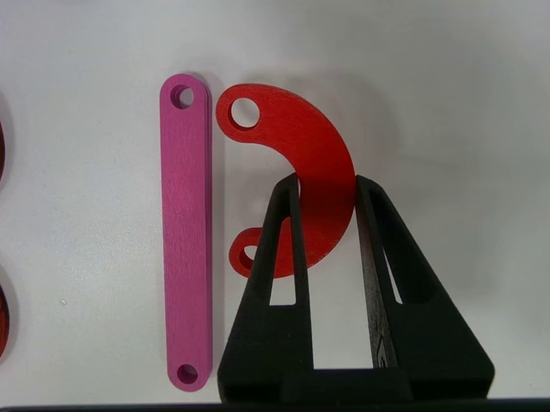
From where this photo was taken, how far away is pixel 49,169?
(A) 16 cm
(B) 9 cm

A

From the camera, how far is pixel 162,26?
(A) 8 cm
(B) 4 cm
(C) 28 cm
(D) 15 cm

D

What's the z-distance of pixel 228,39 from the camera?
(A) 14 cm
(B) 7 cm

A

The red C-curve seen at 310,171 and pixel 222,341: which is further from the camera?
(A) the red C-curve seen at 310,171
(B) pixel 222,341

B

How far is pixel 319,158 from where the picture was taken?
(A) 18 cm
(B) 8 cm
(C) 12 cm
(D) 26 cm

C

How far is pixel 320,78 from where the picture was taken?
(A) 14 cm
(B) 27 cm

A

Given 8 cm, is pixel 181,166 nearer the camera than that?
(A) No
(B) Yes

A

